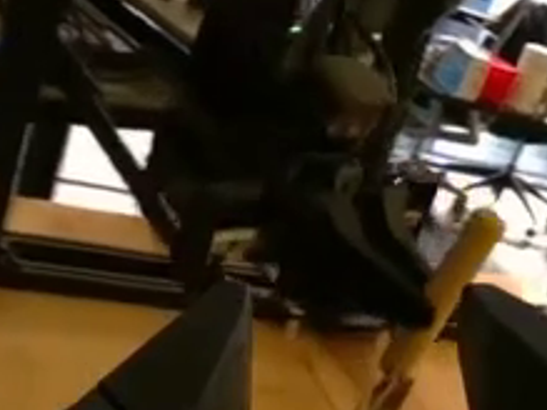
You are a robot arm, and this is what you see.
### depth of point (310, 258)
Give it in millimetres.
401 mm

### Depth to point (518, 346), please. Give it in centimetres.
8.6 cm

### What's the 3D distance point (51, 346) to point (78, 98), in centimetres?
20.7 cm

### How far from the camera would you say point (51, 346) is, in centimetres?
68.5 cm

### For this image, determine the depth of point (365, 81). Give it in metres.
0.423 m

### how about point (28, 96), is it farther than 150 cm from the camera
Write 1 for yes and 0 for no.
0

